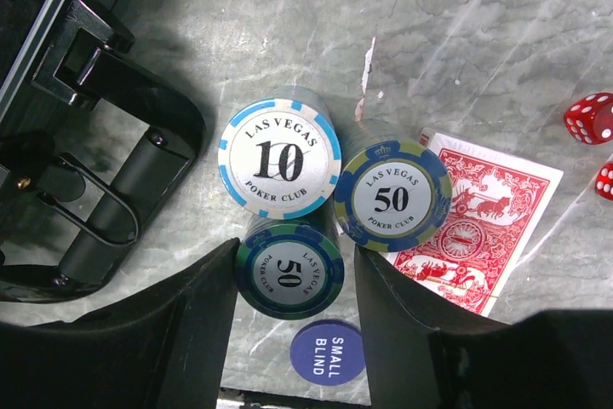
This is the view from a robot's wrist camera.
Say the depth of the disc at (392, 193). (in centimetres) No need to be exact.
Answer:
Around 12 cm.
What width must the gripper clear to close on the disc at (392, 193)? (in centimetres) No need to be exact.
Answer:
4 cm
